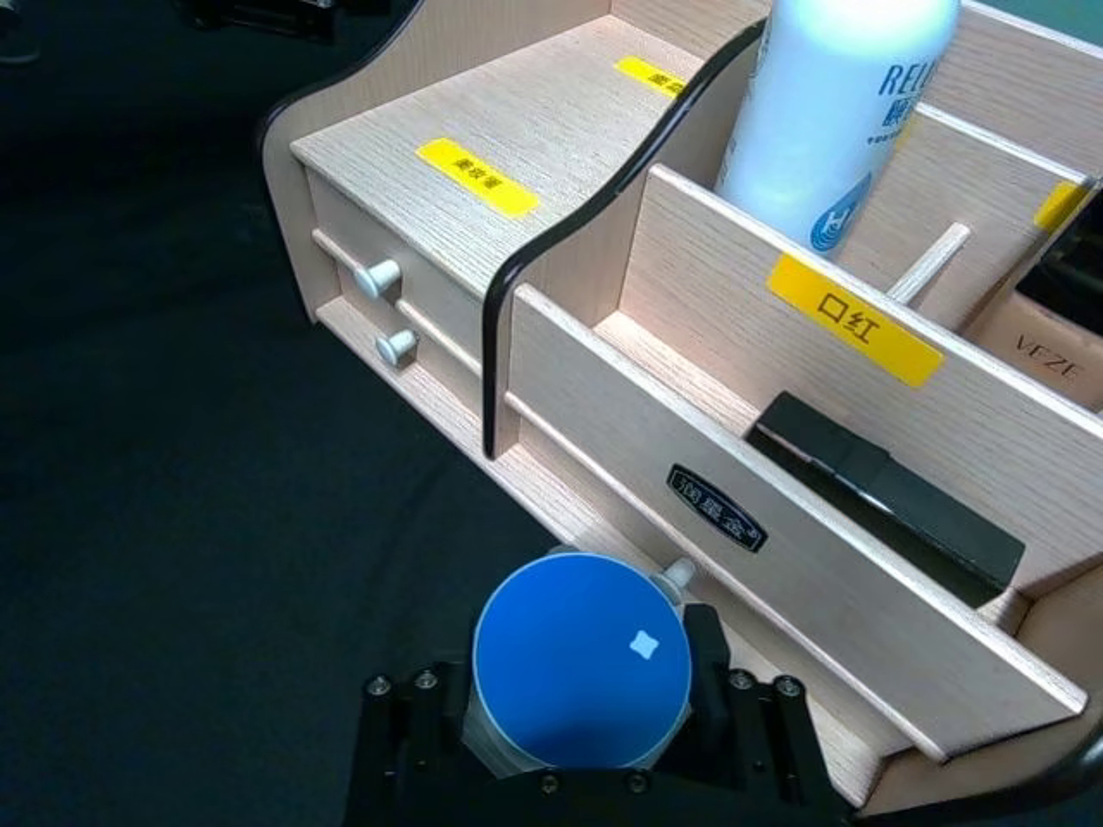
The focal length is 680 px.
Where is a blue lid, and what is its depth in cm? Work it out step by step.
Location: (579, 641)
Edges: (474, 660), (690, 660)
Size in pixels = 690 − 474 = 216 px
Physical size ≈ 4.7 cm
Depth = focal length × physical size ÷ size in pixels = 680 × 4.7 ÷ 216 = 14.8 cm
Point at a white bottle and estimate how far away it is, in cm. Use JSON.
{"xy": [845, 73], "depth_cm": 16.1}
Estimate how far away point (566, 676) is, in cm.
14.8
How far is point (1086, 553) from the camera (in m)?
0.17
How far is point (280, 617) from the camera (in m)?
0.22
